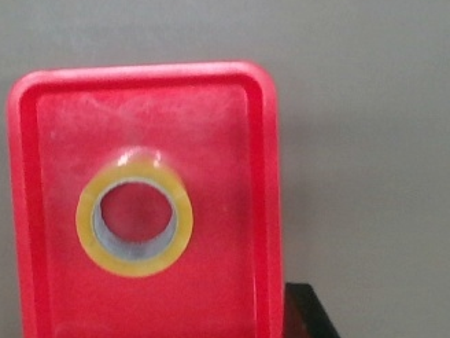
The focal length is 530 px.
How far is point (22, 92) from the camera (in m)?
0.516
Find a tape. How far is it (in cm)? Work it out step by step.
Position in the image: (120, 257)
Edge pixels: (108, 166), (160, 271)
Size in the image = sqrt((160 - 108)^2 + (271 - 166)^2) = 117 px
True size ≈ 11.3 cm
Distance = focal length * true size / size in the image = 530 * 11.3 / 117 = 51.2 cm
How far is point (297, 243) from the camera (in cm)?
56.1
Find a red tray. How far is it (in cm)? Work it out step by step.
Position in the image: (196, 323)
Edge pixels: (17, 235), (279, 221)
Size in the image = sqrt((279 - 17)^2 + (235 - 221)^2) = 262 px
True size ≈ 26.2 cm
Distance = focal length * true size / size in the image = 530 * 26.2 / 262 = 53.0 cm
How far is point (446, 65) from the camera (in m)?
0.550
